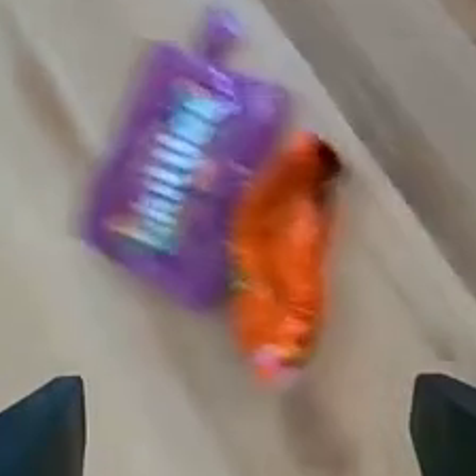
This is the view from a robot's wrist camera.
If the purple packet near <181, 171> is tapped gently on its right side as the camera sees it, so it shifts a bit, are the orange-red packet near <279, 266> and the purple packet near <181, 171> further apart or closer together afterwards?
further apart
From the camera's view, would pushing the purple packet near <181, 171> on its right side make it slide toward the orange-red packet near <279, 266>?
no
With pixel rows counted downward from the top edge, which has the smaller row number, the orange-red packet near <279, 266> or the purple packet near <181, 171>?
the purple packet
